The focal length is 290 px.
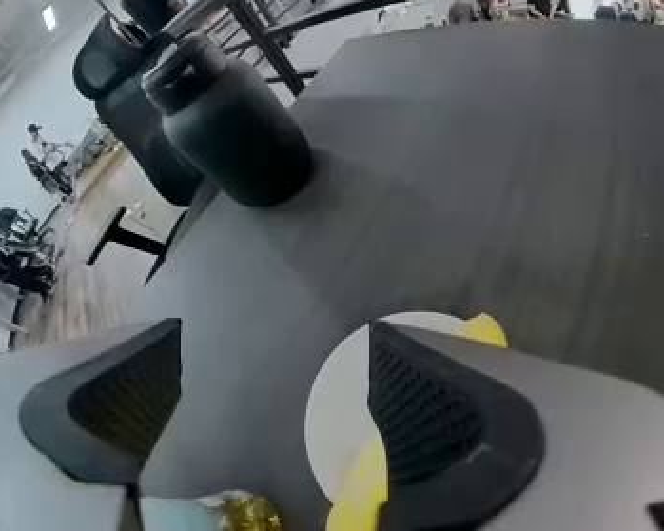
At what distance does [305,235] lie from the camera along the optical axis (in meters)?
0.31

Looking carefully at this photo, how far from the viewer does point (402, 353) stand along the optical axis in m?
0.08

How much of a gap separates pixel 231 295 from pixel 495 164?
0.29m

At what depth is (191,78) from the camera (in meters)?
0.21

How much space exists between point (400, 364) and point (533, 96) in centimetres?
30.3

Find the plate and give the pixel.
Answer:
(335, 417)

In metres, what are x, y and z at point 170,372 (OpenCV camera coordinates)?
(-0.049, 0.036, 0.083)

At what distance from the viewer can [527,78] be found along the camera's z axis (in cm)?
24.6

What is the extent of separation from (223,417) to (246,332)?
85 mm

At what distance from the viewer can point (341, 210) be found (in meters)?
0.30

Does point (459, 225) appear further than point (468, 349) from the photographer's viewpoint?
Yes

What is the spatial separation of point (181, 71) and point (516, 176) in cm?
30.9

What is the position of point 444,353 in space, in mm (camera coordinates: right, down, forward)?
(29, 23, 75)

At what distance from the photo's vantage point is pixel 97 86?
546 mm

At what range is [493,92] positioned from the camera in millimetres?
263

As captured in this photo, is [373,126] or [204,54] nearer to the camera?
[204,54]

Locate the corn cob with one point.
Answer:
(356, 499)

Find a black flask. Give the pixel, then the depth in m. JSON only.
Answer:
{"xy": [229, 141], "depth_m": 0.257}

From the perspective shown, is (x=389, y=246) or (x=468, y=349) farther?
(x=389, y=246)

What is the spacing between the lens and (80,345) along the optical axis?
0.06m
